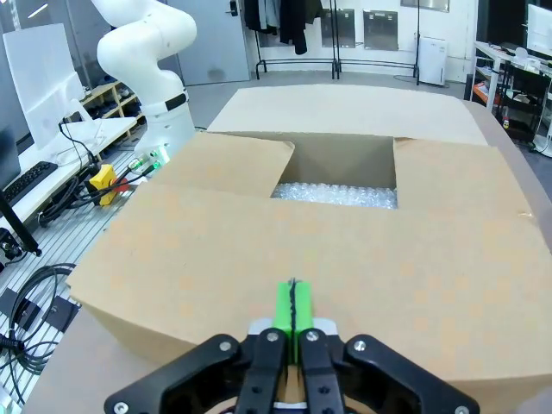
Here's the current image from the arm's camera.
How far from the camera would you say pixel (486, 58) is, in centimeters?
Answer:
Approximately 226.1 centimeters
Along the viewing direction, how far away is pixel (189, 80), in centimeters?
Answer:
Approximately 385.8 centimeters
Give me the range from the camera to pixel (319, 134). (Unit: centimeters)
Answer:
Approximately 32.5 centimeters
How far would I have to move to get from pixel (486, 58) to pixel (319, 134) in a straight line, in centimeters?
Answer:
Approximately 309.2 centimeters
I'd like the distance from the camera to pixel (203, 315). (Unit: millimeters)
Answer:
Approximately 157 millimeters
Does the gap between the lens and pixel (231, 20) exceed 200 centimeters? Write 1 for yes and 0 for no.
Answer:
1
